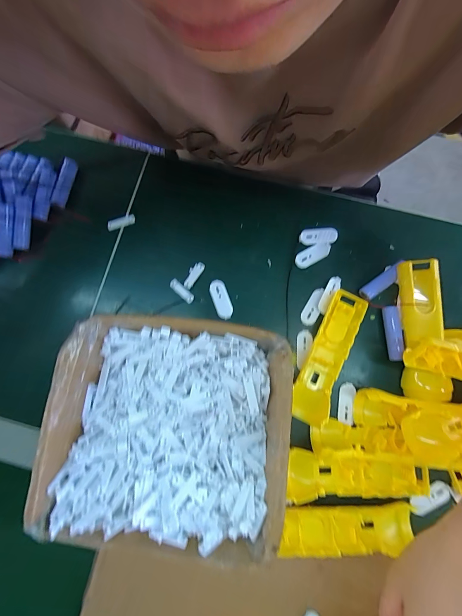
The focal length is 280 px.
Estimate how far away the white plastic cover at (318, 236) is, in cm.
37.3
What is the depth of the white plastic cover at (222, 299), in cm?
35.9
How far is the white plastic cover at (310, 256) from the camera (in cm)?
36.7
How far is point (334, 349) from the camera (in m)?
0.32
